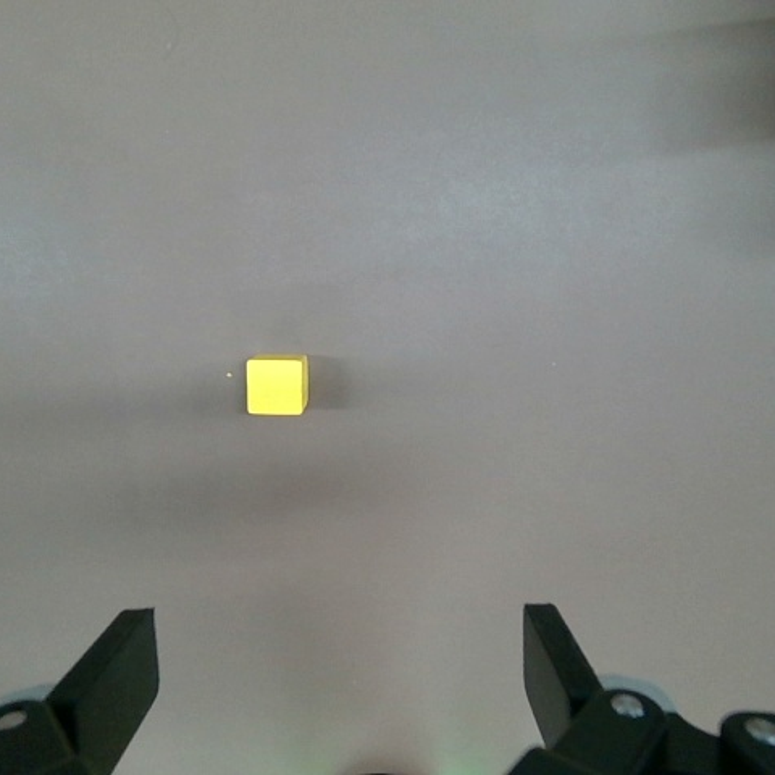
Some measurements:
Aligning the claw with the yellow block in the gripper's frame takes 7.9 centimetres left and 2.5 centimetres up.
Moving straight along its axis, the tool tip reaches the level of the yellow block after 39.2 centimetres.
